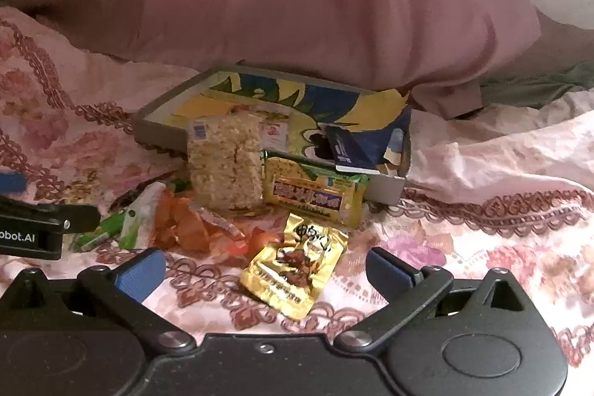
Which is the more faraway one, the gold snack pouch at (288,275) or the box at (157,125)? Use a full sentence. For the gold snack pouch at (288,275) versus the box at (157,125), the deeper object is the box.
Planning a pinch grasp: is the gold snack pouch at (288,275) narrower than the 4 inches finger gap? Yes.
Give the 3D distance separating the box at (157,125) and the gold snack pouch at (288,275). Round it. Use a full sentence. The box at (157,125) and the gold snack pouch at (288,275) are 0.25 metres apart.
